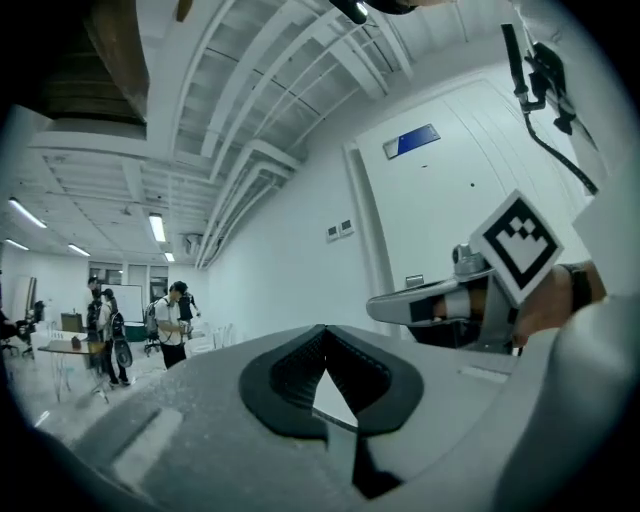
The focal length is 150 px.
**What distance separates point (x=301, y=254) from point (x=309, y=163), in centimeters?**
74.2 cm

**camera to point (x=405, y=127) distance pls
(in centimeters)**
58.1 cm

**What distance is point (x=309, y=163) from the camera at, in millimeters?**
1120 mm

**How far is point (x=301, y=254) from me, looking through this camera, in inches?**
43.3 in

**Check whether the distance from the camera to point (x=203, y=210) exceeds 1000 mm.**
yep

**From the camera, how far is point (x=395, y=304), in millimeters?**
136 mm

